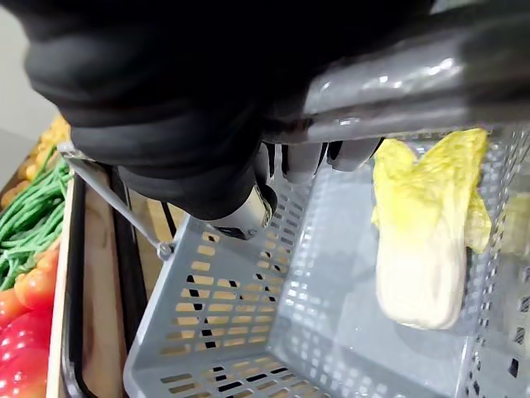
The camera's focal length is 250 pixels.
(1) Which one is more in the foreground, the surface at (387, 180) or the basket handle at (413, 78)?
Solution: the basket handle at (413, 78)
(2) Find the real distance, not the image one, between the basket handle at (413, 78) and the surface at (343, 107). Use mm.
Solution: 15 millimetres
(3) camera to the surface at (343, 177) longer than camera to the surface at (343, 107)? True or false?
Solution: true
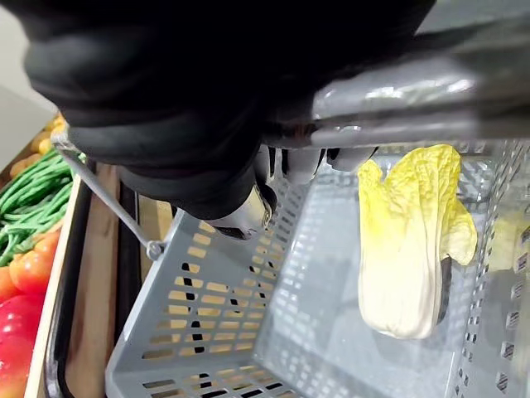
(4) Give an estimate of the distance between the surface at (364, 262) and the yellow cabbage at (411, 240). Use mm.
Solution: 49 millimetres
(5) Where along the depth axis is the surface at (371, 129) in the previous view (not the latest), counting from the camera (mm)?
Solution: 63 millimetres
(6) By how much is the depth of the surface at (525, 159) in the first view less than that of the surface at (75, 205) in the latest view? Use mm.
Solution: 280 millimetres
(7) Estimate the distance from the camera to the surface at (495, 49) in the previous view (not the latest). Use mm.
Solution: 43 millimetres
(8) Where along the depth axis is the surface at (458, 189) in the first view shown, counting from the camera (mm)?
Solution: 228 millimetres
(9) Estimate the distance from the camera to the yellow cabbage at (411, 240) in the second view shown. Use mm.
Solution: 237 millimetres
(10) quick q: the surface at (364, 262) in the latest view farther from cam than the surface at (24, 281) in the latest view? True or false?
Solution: false
